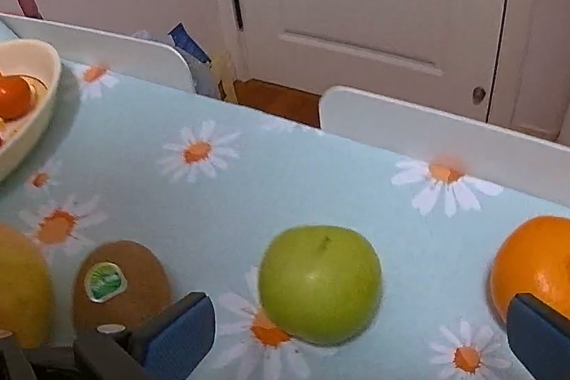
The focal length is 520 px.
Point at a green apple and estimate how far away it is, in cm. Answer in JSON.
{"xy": [318, 275], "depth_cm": 20.2}
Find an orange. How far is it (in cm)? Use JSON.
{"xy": [553, 259], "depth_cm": 20.6}
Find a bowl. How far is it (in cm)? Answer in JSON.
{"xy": [28, 58], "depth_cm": 37.3}
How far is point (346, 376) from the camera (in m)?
0.216
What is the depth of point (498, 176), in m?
0.284
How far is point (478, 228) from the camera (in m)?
0.269
